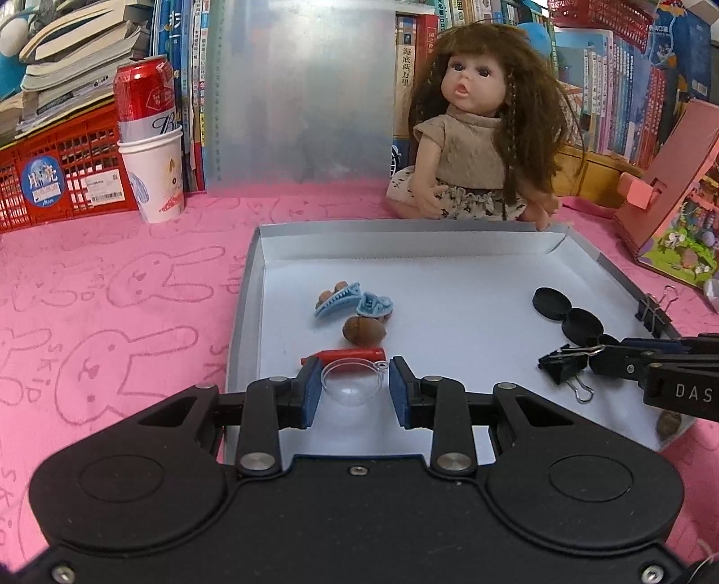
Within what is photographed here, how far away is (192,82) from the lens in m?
0.306

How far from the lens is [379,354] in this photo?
0.588ft

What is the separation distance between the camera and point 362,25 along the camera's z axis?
310 millimetres

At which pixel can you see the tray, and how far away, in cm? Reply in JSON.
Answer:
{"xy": [245, 324], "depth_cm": 17.3}

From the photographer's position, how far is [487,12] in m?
0.341

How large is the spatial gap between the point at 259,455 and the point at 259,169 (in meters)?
0.369

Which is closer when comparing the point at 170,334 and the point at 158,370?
the point at 158,370

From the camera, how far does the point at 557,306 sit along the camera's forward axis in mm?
226

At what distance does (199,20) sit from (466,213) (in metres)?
0.387

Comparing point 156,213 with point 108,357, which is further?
point 156,213

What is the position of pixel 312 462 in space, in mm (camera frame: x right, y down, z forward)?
(-9, 36, 61)

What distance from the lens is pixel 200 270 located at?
0.254 metres

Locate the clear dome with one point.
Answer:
(353,382)

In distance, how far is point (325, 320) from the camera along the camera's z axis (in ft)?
0.688

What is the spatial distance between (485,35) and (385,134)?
0.175 m

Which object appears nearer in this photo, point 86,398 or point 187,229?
point 86,398

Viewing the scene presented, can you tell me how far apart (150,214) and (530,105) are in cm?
41.1

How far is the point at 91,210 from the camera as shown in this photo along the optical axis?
345mm

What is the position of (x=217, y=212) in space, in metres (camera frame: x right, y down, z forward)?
(-0.156, -0.079, 0.344)
